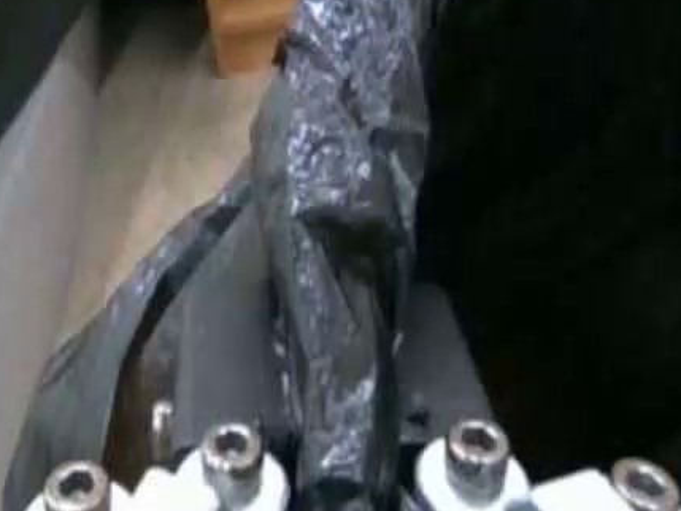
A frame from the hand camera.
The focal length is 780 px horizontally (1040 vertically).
Which is closer to where the photo was taken from, the spot at pixel (173, 289) or the spot at pixel (580, 318)? spot at pixel (173, 289)
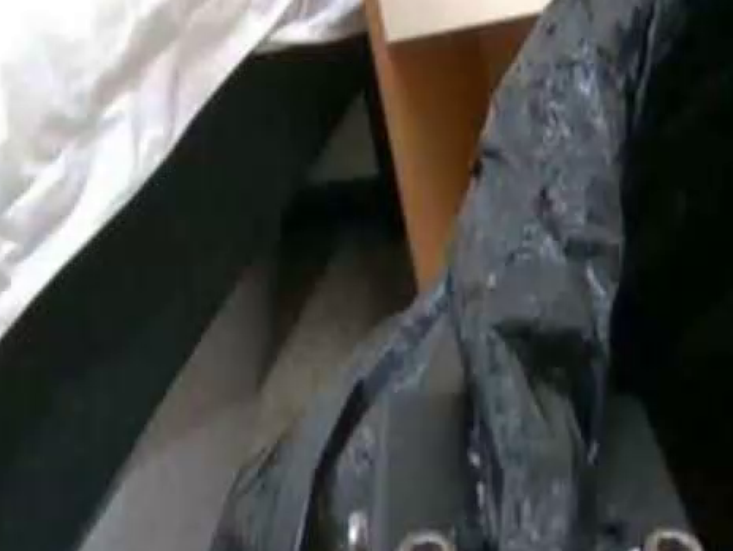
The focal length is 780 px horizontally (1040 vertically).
Which is closer to where the photo was taken from, the spot at pixel (588, 274) or the spot at pixel (679, 92)? spot at pixel (588, 274)
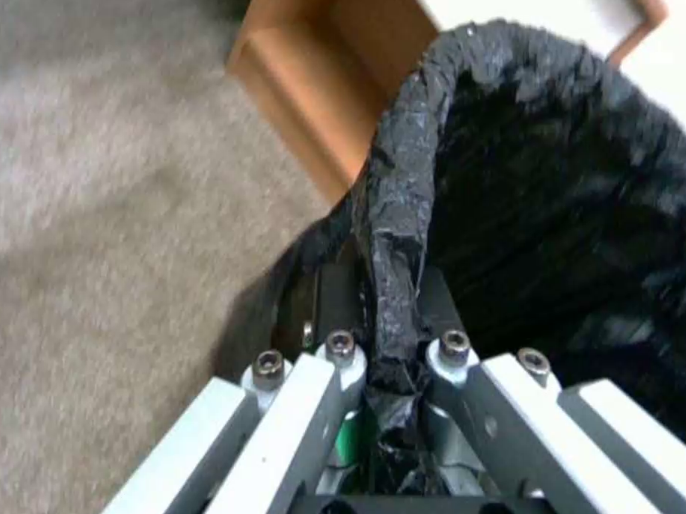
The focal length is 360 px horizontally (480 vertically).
Which is closer to where the photo was taken from, the spot at pixel (252, 149) or the spot at pixel (108, 198)? spot at pixel (108, 198)
